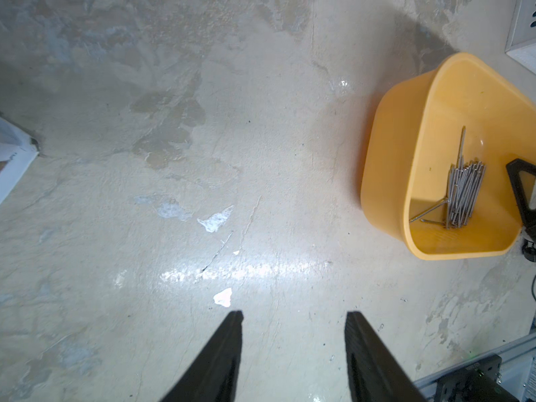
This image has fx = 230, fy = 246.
wrist cam says up or down from the tool axis for the shallow yellow-orange plastic storage box at (460, 95)?
A. up B. down
A.
Tell me if the shallow yellow-orange plastic storage box at (460, 95) is further right than the fingers.
A. Yes B. No
A.
Along the line the hand is pointing, how far ahead of the fingertips does the shallow yellow-orange plastic storage box at (460, 95) lie?
A. 10 centimeters B. 41 centimeters C. 5 centimeters D. 21 centimeters
D.
